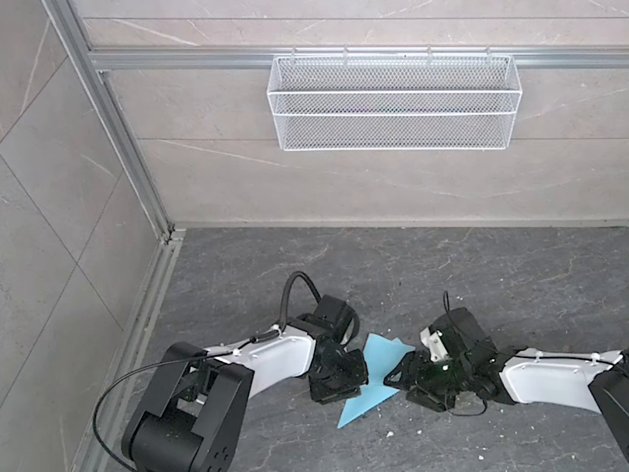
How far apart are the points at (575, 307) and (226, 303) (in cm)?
73.7
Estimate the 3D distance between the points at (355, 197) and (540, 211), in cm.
45.3
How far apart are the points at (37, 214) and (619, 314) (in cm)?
109.4
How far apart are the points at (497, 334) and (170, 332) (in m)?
0.664
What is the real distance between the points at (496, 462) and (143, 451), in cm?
58.7
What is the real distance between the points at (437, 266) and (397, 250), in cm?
10.2
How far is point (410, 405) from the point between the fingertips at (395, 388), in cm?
4.2
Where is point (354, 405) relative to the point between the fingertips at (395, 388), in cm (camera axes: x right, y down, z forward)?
-7.5, 3.2, 0.4
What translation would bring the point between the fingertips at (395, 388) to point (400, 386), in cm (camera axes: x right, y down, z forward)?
0.7, -2.3, -8.6
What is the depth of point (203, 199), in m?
1.216
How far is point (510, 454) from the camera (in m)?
0.886
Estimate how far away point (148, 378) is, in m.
0.978
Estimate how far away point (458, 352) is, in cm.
78.9
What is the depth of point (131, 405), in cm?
94.8
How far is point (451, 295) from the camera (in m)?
1.107
